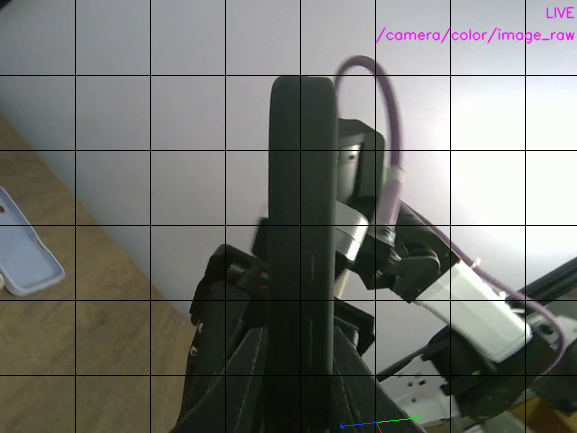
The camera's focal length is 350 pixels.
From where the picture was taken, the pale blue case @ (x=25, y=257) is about 43.4 cm away.
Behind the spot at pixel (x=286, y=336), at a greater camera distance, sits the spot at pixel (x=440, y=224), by 63.6 cm.
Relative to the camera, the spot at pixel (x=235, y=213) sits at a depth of 69.2 cm.
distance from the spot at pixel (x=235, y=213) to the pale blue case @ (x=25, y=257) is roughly 34.5 cm
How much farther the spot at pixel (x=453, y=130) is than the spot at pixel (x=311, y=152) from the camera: 59.1 cm.
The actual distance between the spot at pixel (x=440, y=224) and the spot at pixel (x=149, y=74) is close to 61.6 cm.
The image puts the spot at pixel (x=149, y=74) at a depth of 62.0 cm.
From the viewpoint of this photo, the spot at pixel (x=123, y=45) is 60.6 cm away.
